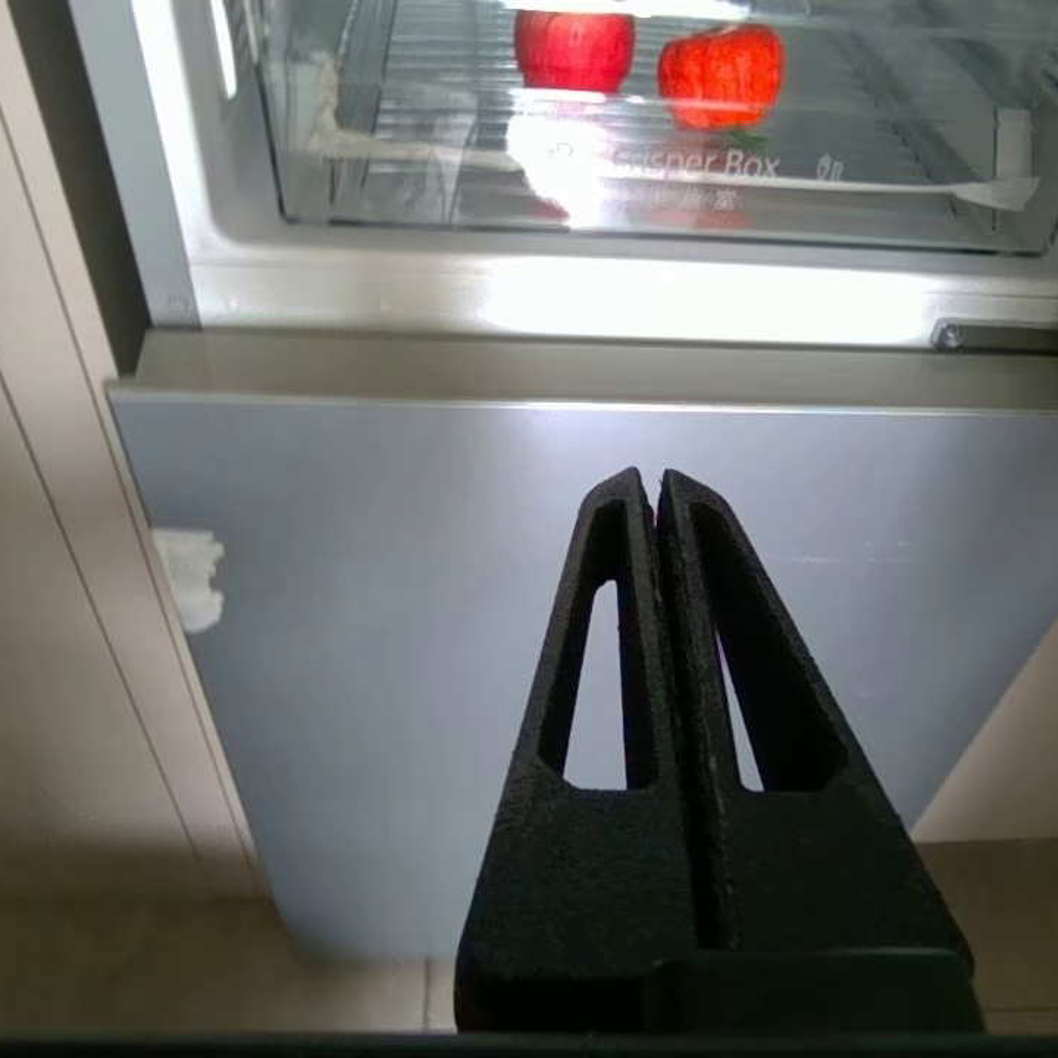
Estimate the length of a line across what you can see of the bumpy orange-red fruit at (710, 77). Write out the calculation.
True size ~ 7.5 cm
Edge pixels: (659, 77), (783, 77)
Size in pixels = 783 - 659 = 124 px
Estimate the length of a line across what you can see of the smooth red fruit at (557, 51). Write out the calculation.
True size ~ 7.0 cm
Edge pixels: (516, 50), (632, 55)
Size in pixels = sqrt((632 - 516)**2 + (55 - 50)**2) = 116 px
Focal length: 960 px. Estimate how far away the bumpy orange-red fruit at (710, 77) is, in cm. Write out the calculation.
Depth = focal length * true size / size in pixels = 960 * 7.5 / 124 = 58.1 cm
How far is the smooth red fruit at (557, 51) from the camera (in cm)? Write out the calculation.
Depth = focal length * true size / size in pixels = 960 * 7.0 / 116 = 57.9 cm
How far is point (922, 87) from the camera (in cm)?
55.7
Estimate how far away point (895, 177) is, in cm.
57.3
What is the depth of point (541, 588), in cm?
61.9
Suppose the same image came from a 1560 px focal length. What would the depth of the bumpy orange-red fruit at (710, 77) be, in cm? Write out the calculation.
Depth = focal length * true size / size in pixels = 1560 * 7.5 / 124 = 94.4 cm
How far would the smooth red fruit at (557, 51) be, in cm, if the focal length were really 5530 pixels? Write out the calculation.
Depth = focal length * true size / size in pixels = 5530 * 7.0 / 116 = 333.7 cm
